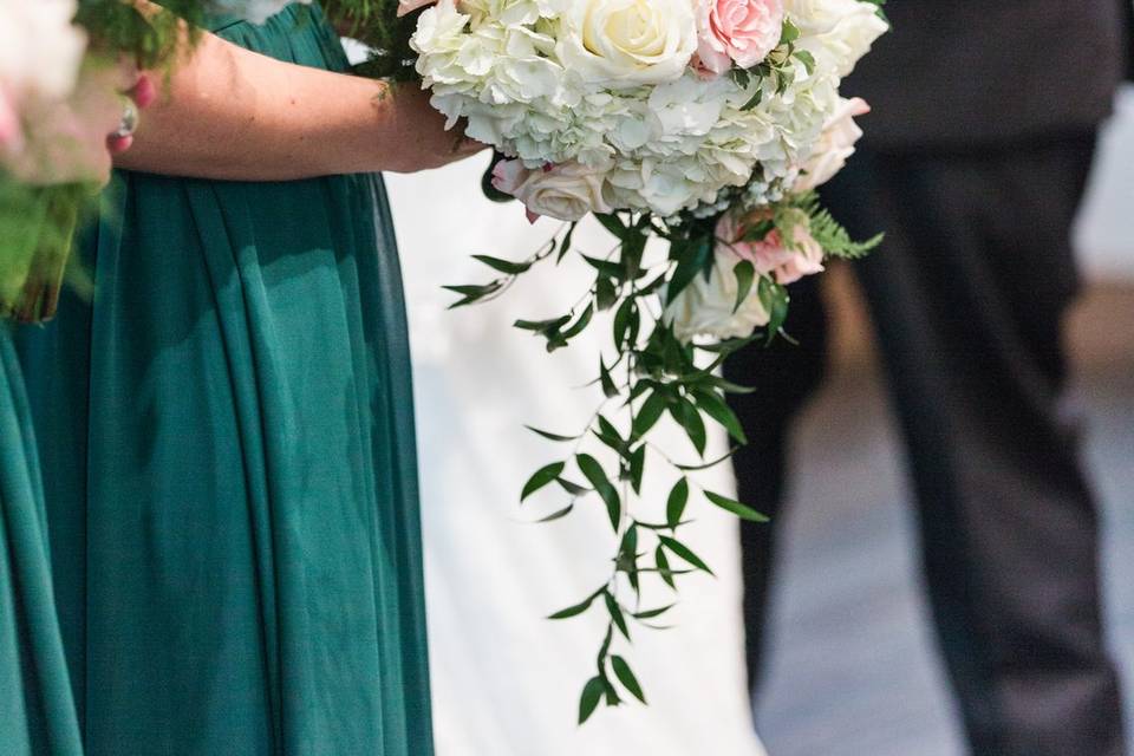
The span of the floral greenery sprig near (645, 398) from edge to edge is 0.7ft.
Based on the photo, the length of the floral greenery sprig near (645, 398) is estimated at 1.1ft.
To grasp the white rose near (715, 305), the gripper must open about 0.2ft.
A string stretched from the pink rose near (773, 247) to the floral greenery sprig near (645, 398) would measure 0.6ft.
